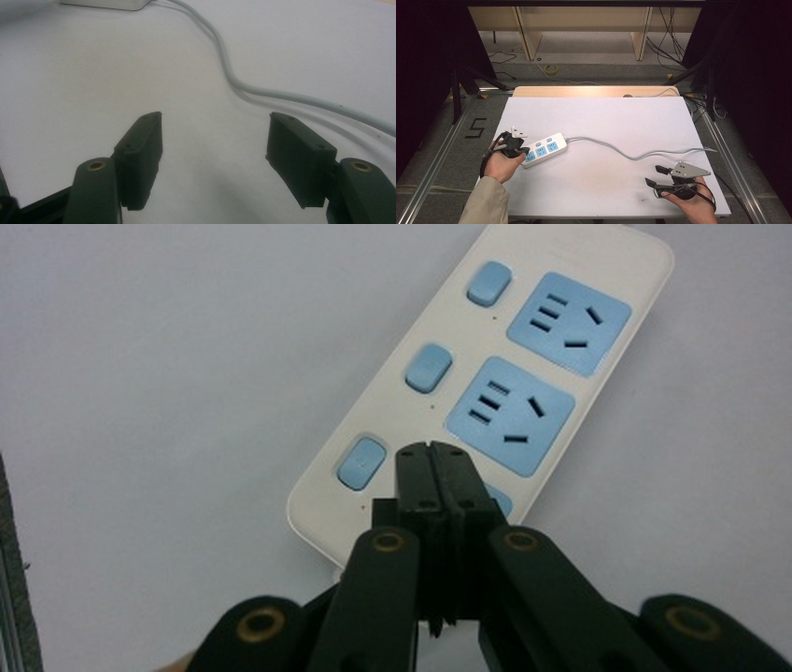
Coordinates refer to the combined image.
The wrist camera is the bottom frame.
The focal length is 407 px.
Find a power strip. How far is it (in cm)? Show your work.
Position in the image: (486, 372)
Opposite edges: (407, 336), (563, 449)
Size in pixels = sqrt((563 - 407)^2 + (449 - 336)^2) = 193 px
True size: about 6.9 cm
Distance from the camera = focal length * true size / size in pixels = 407 * 6.9 / 193 = 14.6 cm
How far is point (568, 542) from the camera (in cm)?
15.3
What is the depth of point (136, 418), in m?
0.192
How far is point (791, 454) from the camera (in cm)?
15.3
